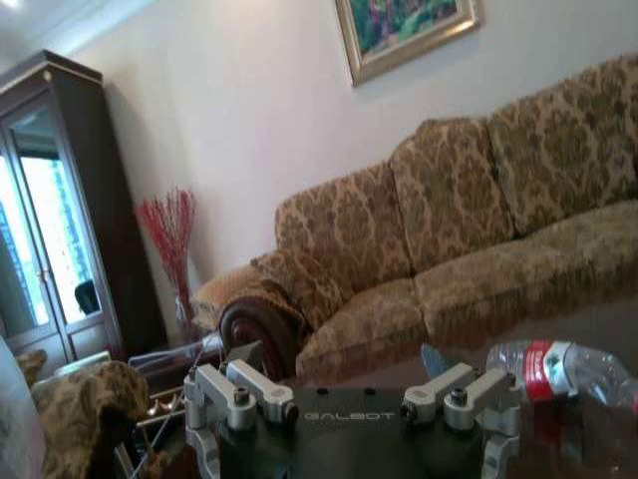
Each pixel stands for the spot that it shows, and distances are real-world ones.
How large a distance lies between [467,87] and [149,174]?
7.678 ft

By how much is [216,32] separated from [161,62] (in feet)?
1.566

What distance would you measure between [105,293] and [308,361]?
65.40 inches

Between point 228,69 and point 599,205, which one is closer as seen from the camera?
point 599,205

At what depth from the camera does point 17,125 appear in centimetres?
218.1

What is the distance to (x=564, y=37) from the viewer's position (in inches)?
73.65

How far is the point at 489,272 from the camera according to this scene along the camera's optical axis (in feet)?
4.056

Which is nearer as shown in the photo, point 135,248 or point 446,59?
point 446,59

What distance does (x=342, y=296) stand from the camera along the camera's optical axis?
5.545ft

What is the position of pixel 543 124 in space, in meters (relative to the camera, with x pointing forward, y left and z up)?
(1.639, -1.135, 0.462)

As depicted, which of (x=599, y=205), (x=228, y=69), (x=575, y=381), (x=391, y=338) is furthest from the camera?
(x=228, y=69)

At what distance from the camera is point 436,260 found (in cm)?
173.7

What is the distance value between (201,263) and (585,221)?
2350 mm

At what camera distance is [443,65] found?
2028mm

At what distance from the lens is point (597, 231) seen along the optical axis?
1.262 meters

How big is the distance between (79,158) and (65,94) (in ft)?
1.091

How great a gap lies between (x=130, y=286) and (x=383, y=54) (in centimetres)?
215.5

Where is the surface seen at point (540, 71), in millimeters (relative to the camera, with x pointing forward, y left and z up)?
(1911, -1306, 775)

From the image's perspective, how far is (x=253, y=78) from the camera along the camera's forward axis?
228.7 centimetres

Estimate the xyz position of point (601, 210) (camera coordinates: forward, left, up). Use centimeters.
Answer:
(147.7, -129.0, 12.0)

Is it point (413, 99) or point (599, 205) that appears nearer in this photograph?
point (599, 205)

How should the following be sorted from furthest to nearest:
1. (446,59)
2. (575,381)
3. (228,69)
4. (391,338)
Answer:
(228,69) → (446,59) → (391,338) → (575,381)

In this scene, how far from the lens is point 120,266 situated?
2.314 meters
